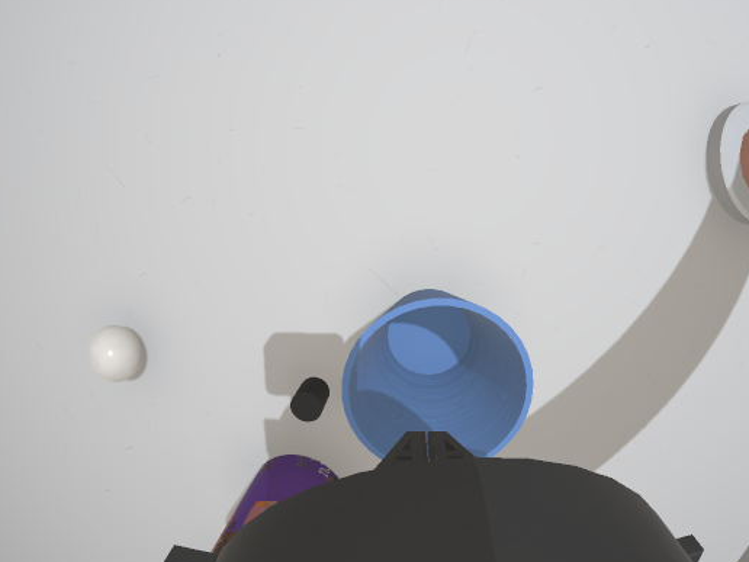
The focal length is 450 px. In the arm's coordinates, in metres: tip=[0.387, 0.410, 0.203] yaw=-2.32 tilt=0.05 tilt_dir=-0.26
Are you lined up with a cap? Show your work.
Cap: at (309, 400)
Going straight down, the gripper lands at: (417, 326)
Error right in the picture: about -0.064 m
Error up in the picture: about -0.042 m
Picture right, in the arm's axes = (cos(yaw), sin(yaw)) = (cos(-2.32), sin(-2.32)) = (-0.681, -0.732)
Picture up, in the arm's axes = (-sin(yaw), cos(yaw)) = (0.732, -0.681)
Move = error right * picture right + error up * picture up = -0.064 * (-0.681, -0.732) + (-0.042) * (0.732, -0.681) = (0.013, 0.075) m
New position = tip + move = (0.387, 0.410) + (0.013, 0.075) = (0.400, 0.485) m
Length of the move = sqrt(0.013^2 + 0.075^2) = 0.076 m
Lined up (within 0.02 m)? 0.076 >= 0.02, so no
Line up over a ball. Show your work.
Ball: at (115, 353)
Going straight down, the gripper lands at: (417, 326)
Error right in the picture: about -0.195 m
Error up in the picture: about -0.021 m
Picture right, in the arm's axes = (cos(yaw), sin(yaw)) = (cos(-2.32), sin(-2.32)) = (-0.681, -0.732)
Picture up, in the arm's axes = (-sin(yaw), cos(yaw)) = (0.732, -0.681)
Move = error right * picture right + error up * picture up = -0.195 * (-0.681, -0.732) + (-0.021) * (0.732, -0.681) = (0.117, 0.157) m
New position = tip + move = (0.387, 0.410) + (0.117, 0.157) = (0.504, 0.567) m
Length of the move = sqrt(0.117^2 + 0.157^2) = 0.196 m
Lined up to begin with (within 0.02 m)? 0.196 >= 0.02, so no
